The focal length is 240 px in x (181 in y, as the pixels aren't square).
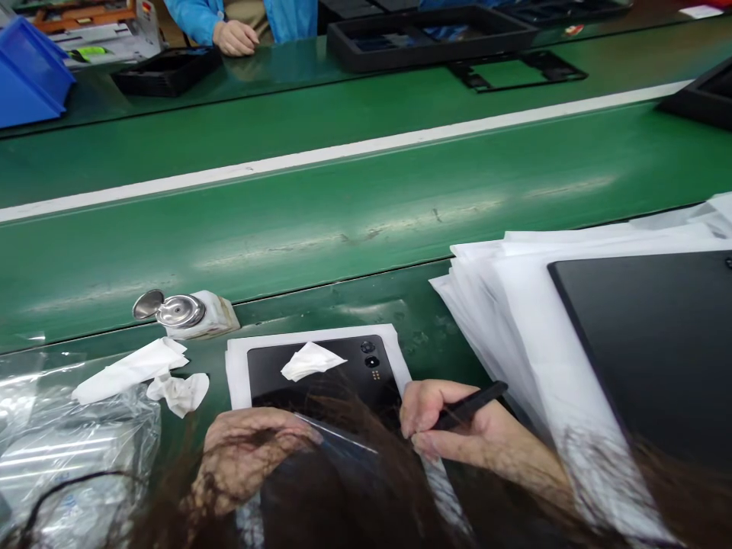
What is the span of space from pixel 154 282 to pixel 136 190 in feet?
0.78

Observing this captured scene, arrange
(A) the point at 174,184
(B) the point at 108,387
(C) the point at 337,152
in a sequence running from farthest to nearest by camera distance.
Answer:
1. (C) the point at 337,152
2. (A) the point at 174,184
3. (B) the point at 108,387

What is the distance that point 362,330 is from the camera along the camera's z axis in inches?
11.88

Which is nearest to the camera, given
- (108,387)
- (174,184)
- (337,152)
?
(108,387)

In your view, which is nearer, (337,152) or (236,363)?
(236,363)

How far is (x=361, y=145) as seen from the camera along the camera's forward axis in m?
0.46

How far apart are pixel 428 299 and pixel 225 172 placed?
1.432 feet

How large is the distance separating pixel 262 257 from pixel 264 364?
18.6 centimetres

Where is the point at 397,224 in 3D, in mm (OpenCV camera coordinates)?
(45, -103, 399)

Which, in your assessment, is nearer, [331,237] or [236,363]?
[236,363]

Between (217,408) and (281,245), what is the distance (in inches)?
11.15

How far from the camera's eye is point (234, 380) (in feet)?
0.81

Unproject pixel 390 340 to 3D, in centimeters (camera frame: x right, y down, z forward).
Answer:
(2.5, 10.1, 30.6)

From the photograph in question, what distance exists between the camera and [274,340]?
27.0cm

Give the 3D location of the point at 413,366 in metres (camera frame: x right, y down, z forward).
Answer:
(0.052, 0.143, 0.317)

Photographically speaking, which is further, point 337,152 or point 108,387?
point 337,152

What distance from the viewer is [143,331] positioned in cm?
24.4

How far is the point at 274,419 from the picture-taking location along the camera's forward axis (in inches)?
7.66

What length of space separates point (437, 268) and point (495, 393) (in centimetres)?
19.9

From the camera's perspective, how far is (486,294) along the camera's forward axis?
305mm

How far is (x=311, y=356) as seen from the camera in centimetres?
26.7

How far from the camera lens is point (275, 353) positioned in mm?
262

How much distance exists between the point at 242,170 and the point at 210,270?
261mm
